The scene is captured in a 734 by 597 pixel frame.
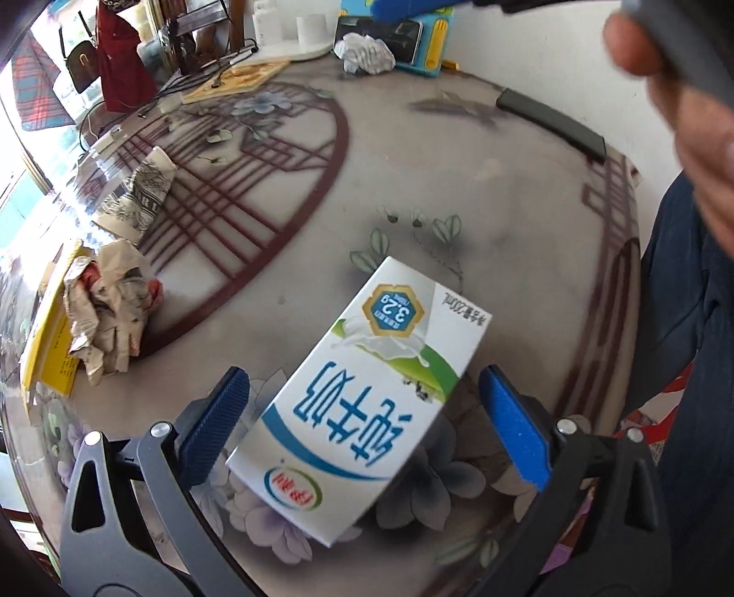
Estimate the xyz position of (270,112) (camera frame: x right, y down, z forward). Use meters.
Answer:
(-0.109, -0.201, 0.265)

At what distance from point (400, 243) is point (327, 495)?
0.462 feet

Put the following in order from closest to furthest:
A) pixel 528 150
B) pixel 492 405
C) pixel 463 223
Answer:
pixel 492 405
pixel 463 223
pixel 528 150

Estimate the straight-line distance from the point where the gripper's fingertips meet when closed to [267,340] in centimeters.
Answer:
5.4

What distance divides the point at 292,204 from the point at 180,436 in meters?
0.16

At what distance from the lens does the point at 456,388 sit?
130mm

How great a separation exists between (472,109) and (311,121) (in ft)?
0.61

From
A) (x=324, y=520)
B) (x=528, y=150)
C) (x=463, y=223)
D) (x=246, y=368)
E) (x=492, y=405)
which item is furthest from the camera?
(x=528, y=150)

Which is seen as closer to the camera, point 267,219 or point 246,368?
point 246,368

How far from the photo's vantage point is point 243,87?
1.011ft

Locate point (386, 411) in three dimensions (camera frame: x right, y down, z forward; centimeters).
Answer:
(0.7, 4.2, 9.0)

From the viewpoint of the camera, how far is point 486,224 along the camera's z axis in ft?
0.59

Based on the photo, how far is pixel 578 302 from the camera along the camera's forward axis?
0.15 meters

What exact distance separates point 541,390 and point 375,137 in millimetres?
235

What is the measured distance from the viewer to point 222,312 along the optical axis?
0.15m

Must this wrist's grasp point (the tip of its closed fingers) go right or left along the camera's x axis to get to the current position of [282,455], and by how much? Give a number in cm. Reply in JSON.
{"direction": "left", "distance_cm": 2.9}

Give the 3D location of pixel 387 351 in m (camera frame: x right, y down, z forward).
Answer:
(0.008, 0.023, 0.100)

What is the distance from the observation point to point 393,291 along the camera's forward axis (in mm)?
112

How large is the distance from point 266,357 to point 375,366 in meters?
0.07

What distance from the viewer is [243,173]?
0.21 metres

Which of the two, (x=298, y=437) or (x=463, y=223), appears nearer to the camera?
(x=298, y=437)

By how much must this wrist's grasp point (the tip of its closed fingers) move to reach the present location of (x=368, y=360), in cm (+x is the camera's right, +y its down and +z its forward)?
(0.1, -0.9, -3.2)

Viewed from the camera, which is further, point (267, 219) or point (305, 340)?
point (267, 219)

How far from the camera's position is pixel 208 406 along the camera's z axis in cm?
8.0

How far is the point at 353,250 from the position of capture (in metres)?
0.17

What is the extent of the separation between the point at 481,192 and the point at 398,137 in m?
0.09

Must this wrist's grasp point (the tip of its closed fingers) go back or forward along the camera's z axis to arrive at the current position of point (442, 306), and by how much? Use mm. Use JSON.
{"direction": "back", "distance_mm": 23}
